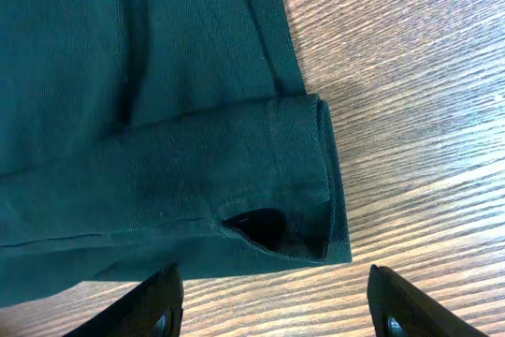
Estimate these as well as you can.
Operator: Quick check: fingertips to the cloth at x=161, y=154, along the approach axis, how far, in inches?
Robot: 2.4 in
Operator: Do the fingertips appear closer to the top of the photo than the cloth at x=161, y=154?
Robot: no
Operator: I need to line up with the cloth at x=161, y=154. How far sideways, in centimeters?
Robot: left: 5.8 cm
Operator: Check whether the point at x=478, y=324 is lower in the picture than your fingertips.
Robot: yes
